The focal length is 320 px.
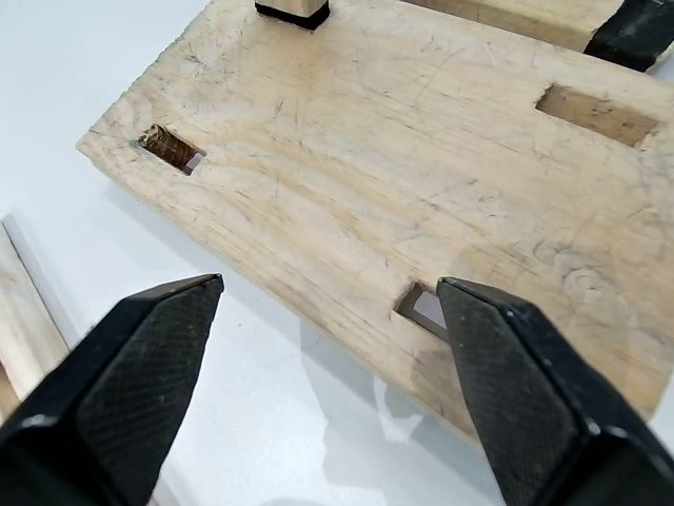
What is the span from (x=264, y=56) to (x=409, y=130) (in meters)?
0.088

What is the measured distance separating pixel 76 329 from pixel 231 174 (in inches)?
4.16

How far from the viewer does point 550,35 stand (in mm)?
147

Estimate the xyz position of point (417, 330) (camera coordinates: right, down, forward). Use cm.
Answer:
(2.6, 1.9, 10.1)

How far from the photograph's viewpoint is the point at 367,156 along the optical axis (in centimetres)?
12.9

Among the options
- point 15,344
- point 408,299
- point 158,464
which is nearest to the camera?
point 158,464

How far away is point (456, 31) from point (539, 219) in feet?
0.321

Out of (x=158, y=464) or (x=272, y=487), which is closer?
(x=158, y=464)

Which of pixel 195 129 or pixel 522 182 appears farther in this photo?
pixel 195 129

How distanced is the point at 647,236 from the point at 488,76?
8.6 centimetres

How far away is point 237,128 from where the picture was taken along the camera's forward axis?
14.8 cm

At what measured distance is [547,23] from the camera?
0.146 meters

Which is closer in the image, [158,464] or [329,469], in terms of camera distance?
[158,464]

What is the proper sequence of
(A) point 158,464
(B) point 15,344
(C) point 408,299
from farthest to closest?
(B) point 15,344 > (C) point 408,299 > (A) point 158,464

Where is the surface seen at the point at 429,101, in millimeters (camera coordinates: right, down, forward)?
(39, -71, 135)

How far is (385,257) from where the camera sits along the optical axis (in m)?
0.116

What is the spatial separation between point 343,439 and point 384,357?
0.044 meters

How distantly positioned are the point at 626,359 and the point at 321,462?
0.341ft

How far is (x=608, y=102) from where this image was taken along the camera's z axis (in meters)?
0.123

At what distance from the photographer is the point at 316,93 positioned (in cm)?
14.7

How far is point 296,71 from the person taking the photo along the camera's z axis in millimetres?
154

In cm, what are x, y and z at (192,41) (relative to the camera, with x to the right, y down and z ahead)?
(-7.8, -12.3, 17.3)

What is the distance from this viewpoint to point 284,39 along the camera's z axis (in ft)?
0.530
